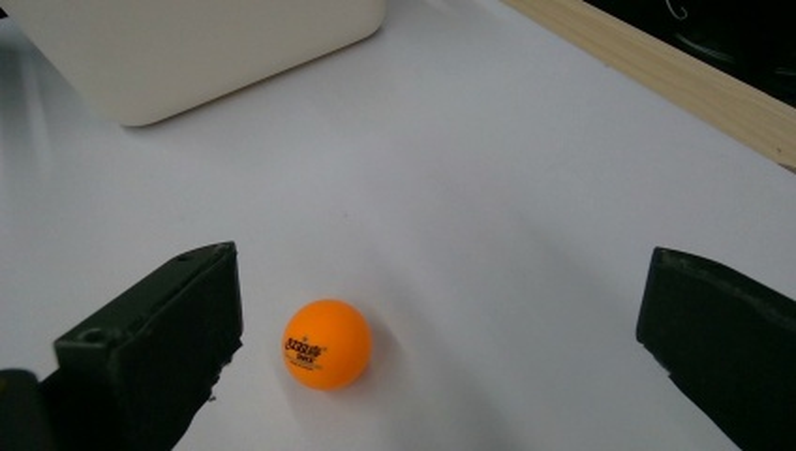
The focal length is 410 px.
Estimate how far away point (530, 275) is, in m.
0.224
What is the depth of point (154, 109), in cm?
29.2
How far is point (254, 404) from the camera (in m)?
0.194
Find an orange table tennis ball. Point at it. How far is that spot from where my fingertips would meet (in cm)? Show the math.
Where the fingertips would meet: pixel (429, 249), depth ≈ 11.2 cm
Orange table tennis ball: pixel (327, 331), depth ≈ 17.2 cm
Forward = object depth − fingertip depth = 17.2 − 11.2 = 6.0 cm
Right of the fingertips ≈ -3.8 cm
Down from the fingertips ≈ 3.8 cm
Straight-line distance = √(forward² + right² + down²) = √(6.0² + (-3.8)² + 3.8²) = 8.1 cm
